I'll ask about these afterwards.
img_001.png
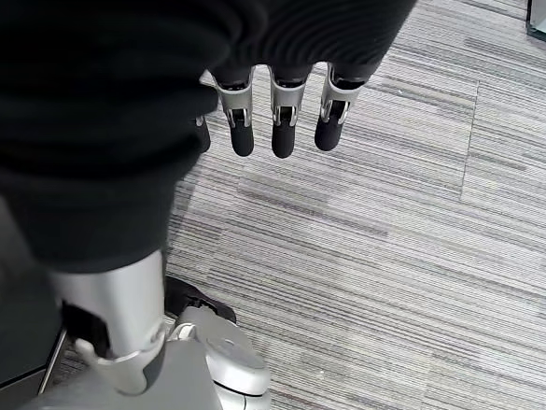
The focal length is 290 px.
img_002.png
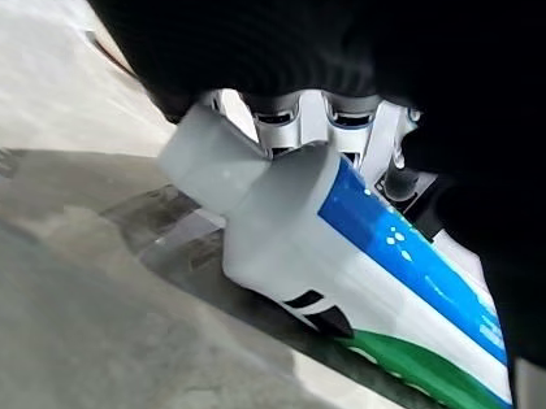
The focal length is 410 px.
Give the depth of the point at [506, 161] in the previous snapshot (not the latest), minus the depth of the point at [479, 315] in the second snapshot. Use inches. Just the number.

19.2

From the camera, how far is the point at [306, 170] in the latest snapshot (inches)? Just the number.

4.9

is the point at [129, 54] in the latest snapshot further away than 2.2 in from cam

Yes

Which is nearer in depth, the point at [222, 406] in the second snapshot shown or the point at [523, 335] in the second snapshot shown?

point at [523, 335] in the second snapshot shown

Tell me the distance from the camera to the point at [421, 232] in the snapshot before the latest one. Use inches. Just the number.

23.1

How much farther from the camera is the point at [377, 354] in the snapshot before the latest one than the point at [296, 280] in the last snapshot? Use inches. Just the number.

16.1

